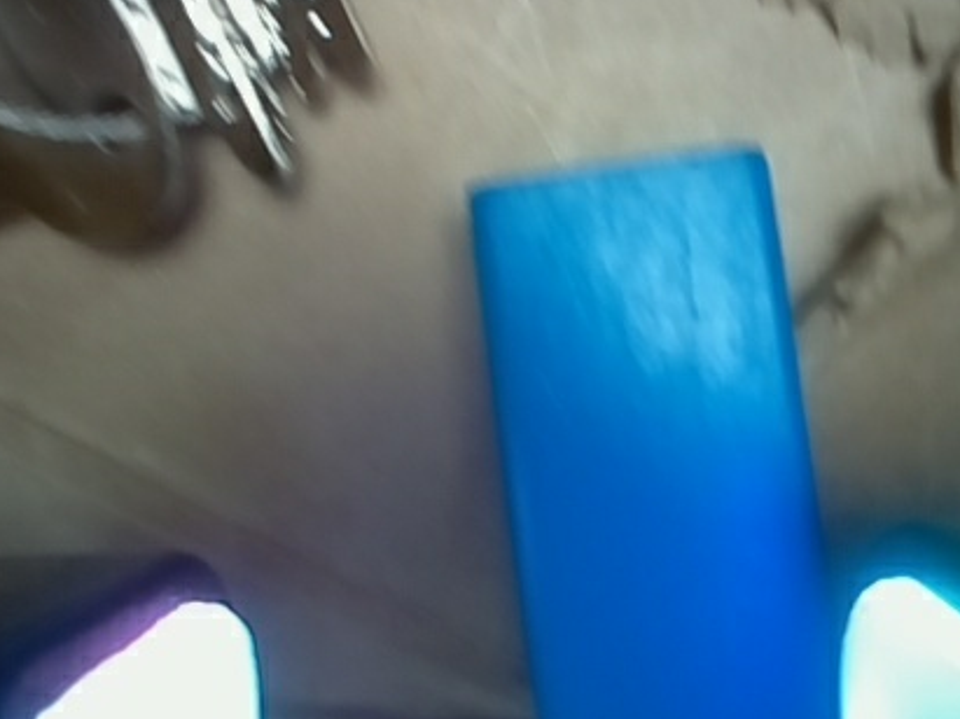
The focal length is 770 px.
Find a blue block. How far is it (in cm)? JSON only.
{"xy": [648, 463], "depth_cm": 7.3}
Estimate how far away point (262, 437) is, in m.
0.089
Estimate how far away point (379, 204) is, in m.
0.086
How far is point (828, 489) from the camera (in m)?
0.093
